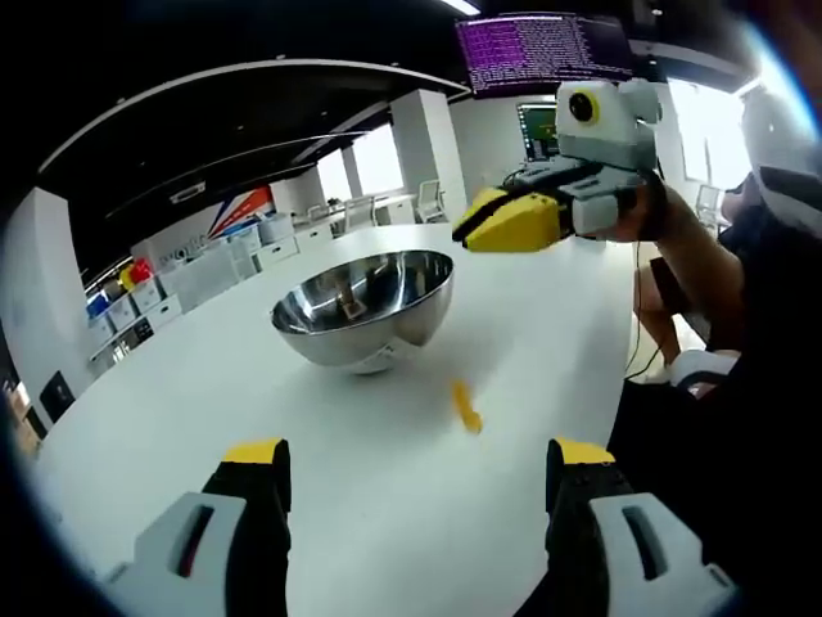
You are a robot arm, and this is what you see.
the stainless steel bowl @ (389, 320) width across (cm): 14.9
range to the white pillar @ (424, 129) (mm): 3567
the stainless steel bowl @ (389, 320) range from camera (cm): 20.4
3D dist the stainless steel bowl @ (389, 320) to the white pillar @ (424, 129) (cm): 444.9
